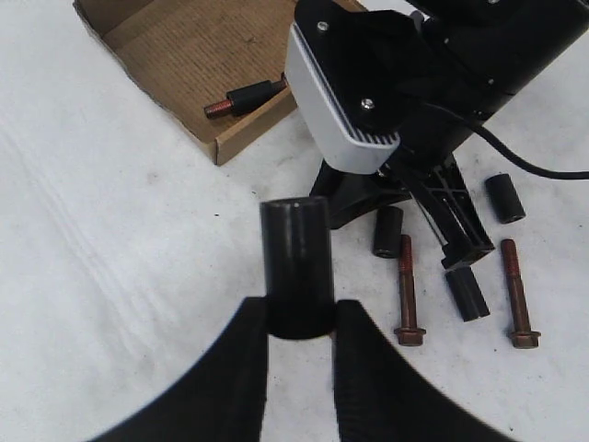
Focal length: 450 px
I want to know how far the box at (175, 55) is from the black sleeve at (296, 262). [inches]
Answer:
11.4 inches
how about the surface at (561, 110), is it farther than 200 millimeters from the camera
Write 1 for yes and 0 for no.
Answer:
1
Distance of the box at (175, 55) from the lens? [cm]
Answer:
35.2 centimeters
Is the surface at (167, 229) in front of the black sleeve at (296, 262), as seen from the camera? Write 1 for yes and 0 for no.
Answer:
0
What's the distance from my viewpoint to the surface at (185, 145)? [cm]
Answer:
32.9 centimeters
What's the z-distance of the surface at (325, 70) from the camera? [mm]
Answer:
172 millimeters
